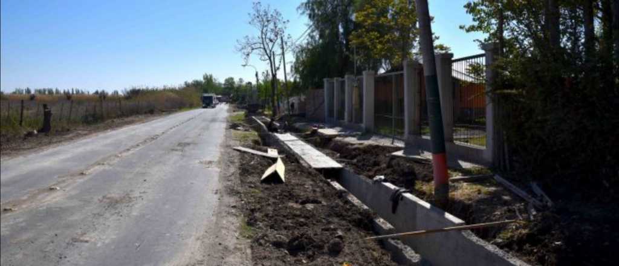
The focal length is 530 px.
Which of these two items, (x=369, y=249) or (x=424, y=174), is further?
(x=424, y=174)

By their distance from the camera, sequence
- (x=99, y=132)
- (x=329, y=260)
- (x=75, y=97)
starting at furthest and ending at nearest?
(x=75, y=97) > (x=99, y=132) > (x=329, y=260)

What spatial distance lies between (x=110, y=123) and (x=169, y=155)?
20.4 m

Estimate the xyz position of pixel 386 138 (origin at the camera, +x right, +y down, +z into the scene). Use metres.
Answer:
(2.51, 0.19, 17.42)

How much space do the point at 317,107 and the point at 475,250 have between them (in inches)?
1104

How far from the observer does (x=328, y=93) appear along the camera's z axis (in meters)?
30.0

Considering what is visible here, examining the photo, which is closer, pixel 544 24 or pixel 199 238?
pixel 199 238

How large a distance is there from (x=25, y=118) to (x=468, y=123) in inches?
812

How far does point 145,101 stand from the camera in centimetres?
5656

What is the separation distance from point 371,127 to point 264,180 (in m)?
9.74

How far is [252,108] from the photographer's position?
58156 millimetres

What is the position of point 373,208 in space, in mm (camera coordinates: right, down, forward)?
(1198, 1425, 10031)

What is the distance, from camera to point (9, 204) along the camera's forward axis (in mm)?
7789

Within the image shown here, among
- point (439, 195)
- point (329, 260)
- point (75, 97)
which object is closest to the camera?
point (329, 260)

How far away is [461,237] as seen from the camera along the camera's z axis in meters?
6.00

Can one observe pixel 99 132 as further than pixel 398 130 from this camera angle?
Yes

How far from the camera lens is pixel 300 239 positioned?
6.60 metres

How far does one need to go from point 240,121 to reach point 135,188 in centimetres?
2949

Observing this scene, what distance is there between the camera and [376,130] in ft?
65.5

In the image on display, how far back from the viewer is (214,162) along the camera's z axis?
1421 centimetres

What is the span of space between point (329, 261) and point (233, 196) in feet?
12.3

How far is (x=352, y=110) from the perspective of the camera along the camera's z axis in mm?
23688

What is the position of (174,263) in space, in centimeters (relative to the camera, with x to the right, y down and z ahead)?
(-145, 140, 575)
